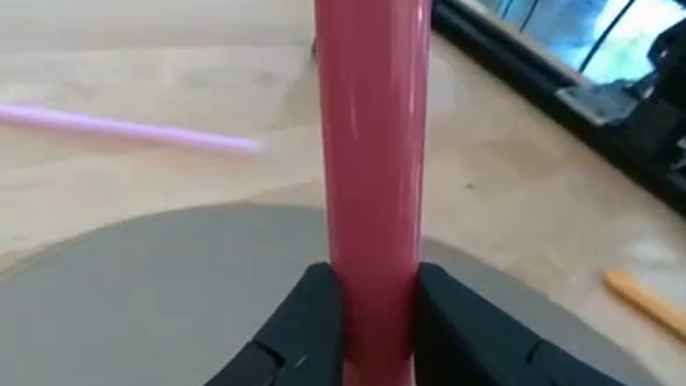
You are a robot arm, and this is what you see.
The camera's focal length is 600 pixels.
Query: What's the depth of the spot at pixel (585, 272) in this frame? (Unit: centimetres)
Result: Depth: 36.7 centimetres.
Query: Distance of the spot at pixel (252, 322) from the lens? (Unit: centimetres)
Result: Roughly 24.0 centimetres from the viewpoint.
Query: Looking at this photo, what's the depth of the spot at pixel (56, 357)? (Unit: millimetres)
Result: 196 millimetres, roughly.
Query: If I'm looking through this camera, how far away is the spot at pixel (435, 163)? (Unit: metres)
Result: The camera is 0.400 metres from the spot at pixel (435, 163).
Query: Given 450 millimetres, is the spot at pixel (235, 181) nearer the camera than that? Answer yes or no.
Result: yes
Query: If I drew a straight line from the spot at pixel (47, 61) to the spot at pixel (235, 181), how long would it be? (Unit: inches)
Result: The distance is about 5.1 inches.
